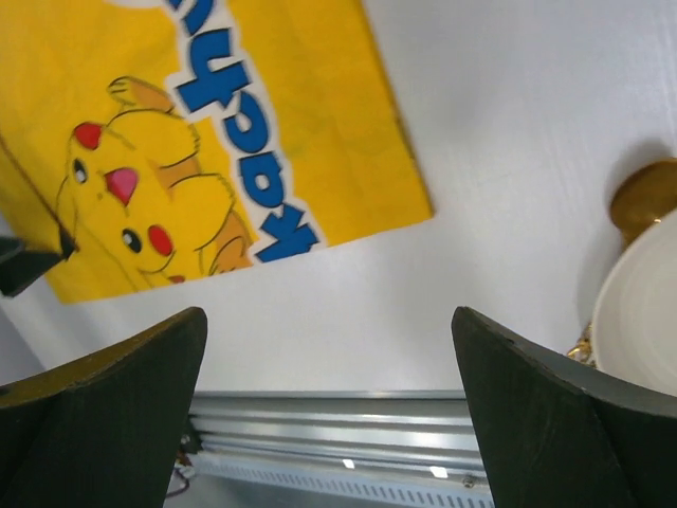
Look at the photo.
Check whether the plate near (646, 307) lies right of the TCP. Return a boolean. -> true
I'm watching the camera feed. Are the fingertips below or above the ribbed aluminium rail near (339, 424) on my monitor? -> The fingertips appear above the ribbed aluminium rail near (339, 424) in the image.
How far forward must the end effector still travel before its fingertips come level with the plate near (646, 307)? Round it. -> I'd say 6 centimeters.
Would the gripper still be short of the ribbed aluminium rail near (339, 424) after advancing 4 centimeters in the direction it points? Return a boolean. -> true
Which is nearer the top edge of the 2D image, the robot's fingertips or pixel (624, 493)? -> The robot's fingertips are nearer the top of the 2D image than pixel (624, 493).
